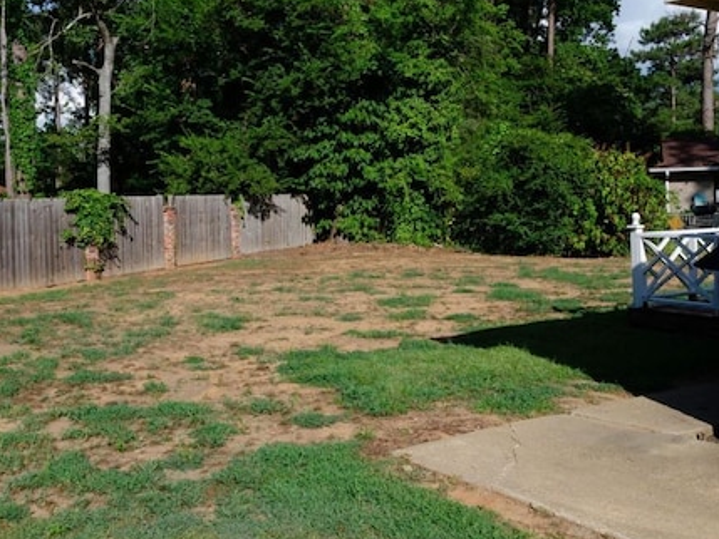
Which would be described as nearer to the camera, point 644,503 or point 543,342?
point 644,503

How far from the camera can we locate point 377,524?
158 inches

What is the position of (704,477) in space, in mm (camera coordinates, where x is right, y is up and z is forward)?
(1970, -1188, 4558)

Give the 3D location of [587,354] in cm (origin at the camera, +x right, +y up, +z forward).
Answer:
(240, -89, 835)

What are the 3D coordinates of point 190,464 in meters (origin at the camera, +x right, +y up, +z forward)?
(-1.08, -1.25, 5.11)

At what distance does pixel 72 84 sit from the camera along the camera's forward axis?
148ft

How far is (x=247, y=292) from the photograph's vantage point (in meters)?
14.8

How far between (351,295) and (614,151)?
10.9m

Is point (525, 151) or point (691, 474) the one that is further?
point (525, 151)

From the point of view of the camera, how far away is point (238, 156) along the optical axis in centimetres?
2397

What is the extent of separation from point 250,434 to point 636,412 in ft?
9.43

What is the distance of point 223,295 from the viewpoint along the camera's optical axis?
47.1 feet

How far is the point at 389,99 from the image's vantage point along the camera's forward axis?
84.5 ft

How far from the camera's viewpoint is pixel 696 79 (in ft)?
220

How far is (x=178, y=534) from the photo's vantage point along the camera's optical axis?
398 cm

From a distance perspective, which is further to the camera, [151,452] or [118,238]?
[118,238]

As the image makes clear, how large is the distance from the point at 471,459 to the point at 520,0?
44.3 meters

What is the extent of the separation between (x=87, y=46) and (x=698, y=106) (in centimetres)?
4681

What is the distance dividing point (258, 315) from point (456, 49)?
20925mm

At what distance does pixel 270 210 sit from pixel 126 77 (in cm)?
970

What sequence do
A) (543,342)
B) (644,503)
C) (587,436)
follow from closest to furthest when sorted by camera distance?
1. (644,503)
2. (587,436)
3. (543,342)

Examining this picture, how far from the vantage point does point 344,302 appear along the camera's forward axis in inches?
517

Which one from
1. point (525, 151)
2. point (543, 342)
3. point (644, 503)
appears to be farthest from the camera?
point (525, 151)
